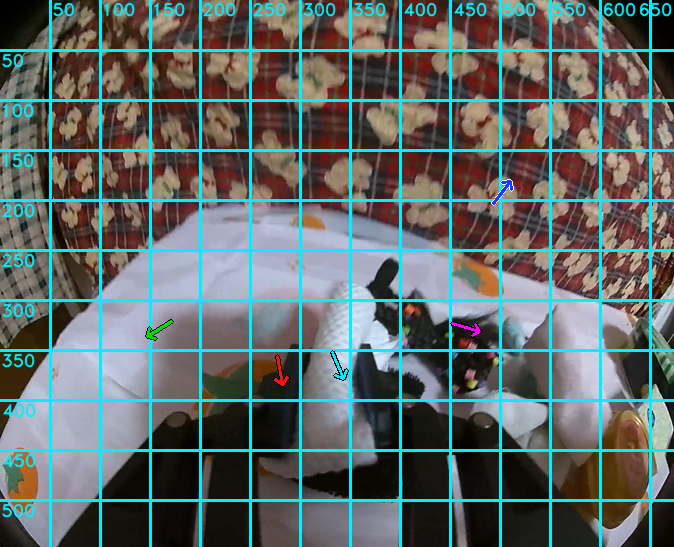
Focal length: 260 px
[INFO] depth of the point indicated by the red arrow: 8.9 cm
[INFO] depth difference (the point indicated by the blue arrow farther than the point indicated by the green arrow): 7.9 cm
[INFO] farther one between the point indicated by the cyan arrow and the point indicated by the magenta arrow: The point indicated by the magenta arrow
